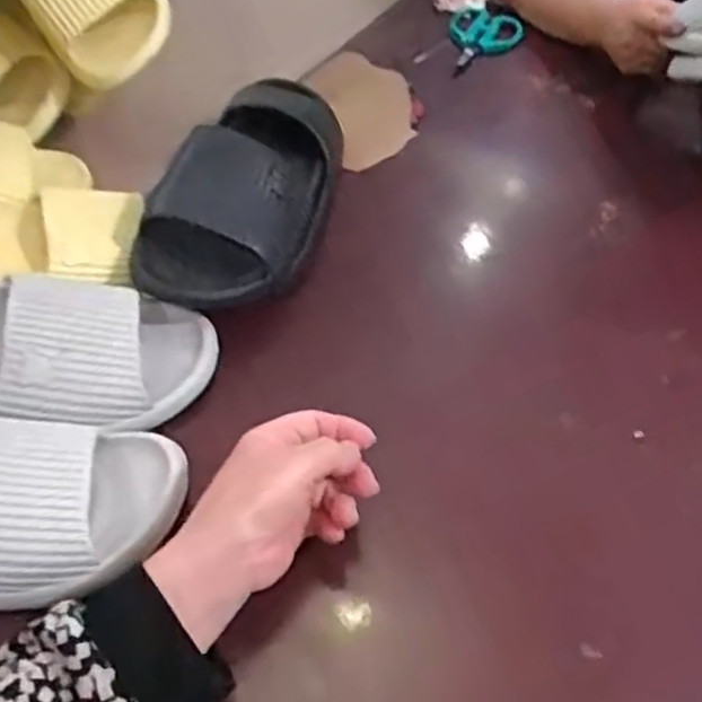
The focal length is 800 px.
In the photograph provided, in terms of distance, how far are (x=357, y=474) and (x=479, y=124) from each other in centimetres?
52.4

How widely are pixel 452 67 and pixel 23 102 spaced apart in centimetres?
47.9

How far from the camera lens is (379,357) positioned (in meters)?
0.955

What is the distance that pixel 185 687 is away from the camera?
17.63 inches

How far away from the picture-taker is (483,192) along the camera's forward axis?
0.895 metres

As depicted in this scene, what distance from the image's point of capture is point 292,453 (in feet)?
1.469

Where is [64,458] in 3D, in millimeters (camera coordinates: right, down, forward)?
(-170, 65, 482)

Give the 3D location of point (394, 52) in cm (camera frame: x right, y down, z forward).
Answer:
(5.3, -35.9, 98.1)

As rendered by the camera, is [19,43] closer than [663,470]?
No

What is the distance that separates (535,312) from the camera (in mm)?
989

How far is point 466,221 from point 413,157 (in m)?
0.105

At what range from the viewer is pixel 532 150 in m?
0.894

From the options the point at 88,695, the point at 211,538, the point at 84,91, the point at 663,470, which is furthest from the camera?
the point at 84,91

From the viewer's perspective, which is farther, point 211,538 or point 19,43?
point 19,43

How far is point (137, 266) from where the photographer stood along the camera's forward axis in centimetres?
57.8

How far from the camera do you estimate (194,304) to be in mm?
599

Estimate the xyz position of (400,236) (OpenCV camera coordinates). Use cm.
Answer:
(5.4, -12.4, 87.8)

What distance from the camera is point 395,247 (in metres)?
0.885

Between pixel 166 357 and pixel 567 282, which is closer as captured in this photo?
pixel 166 357

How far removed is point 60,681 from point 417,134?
64.8cm

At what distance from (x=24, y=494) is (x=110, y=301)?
150 mm

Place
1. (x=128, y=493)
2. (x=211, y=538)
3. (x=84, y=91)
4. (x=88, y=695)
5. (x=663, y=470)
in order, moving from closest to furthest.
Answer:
(x=88, y=695) < (x=211, y=538) < (x=128, y=493) < (x=663, y=470) < (x=84, y=91)

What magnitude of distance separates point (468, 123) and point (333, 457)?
20.79 inches
